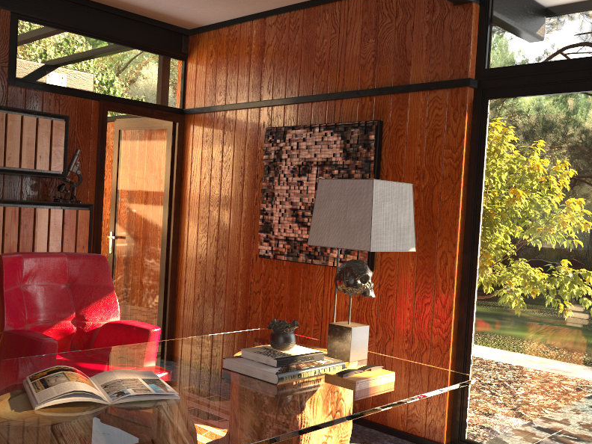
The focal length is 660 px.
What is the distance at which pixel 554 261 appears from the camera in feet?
10.8

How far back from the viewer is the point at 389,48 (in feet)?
12.7

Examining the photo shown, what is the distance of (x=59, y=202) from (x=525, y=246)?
9.04 feet

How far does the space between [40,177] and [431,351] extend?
2.62 meters

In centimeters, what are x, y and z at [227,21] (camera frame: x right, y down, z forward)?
(-50, -145, 478)

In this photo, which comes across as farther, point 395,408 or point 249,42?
point 249,42

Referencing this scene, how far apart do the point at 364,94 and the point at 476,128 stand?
2.37ft

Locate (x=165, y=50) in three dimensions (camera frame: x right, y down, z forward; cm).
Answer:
(-97, -128, 494)

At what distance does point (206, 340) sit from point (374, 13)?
2.20 metres

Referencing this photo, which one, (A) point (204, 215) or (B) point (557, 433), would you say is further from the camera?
(A) point (204, 215)

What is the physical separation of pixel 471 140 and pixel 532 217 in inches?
20.5

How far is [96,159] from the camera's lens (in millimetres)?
4556

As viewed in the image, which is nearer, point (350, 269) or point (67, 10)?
point (350, 269)

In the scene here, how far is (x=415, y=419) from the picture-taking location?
144 inches

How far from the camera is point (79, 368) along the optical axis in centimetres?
228

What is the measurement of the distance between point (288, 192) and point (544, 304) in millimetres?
1703

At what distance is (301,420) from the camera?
6.15 ft

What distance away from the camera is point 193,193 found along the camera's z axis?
16.4 feet

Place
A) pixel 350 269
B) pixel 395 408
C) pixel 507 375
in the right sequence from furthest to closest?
1. pixel 395 408
2. pixel 507 375
3. pixel 350 269

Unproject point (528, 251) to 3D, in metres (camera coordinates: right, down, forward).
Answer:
(1.15, 0.15, 3.37)

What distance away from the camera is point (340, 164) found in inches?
157

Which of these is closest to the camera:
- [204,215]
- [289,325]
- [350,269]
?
[289,325]

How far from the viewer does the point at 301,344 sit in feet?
9.70
